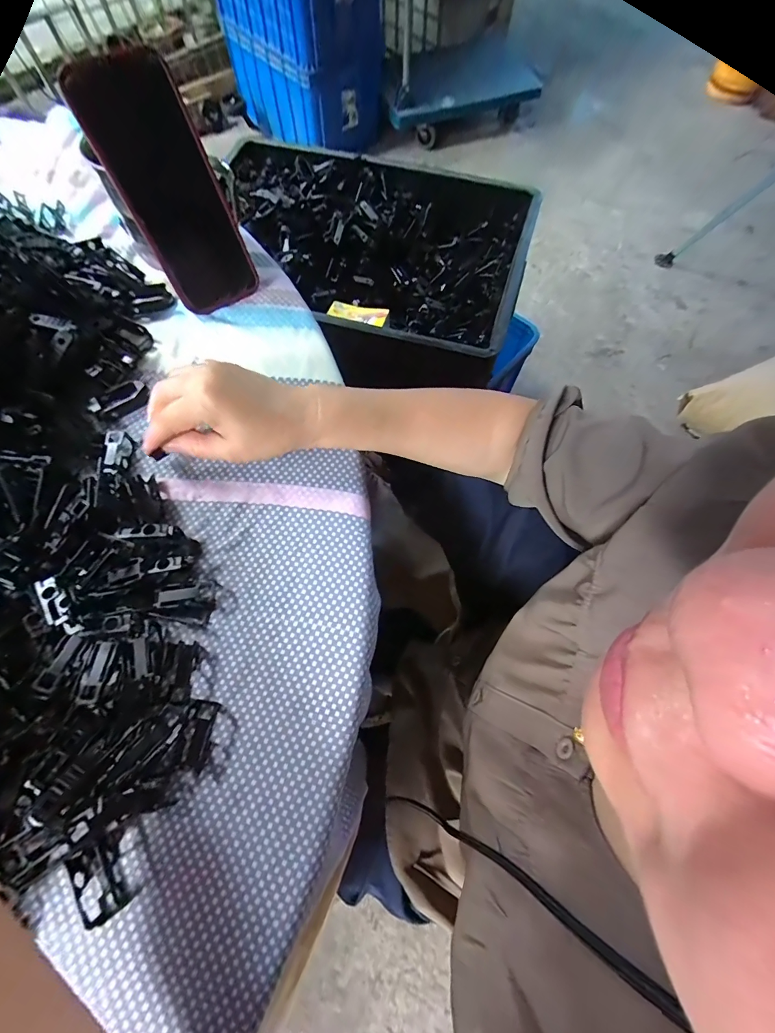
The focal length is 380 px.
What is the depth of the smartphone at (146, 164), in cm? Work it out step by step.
Edge pixels: (100, 53), (228, 306)
Actual size parallel to the image plane ~ 23.7 cm
Apparent size = sqrt((228 - 100)**2 + (306 - 53)**2) = 284 px
Depth = focal length * actual size / apparent size = 380 * 23.7 / 284 = 31.7 cm
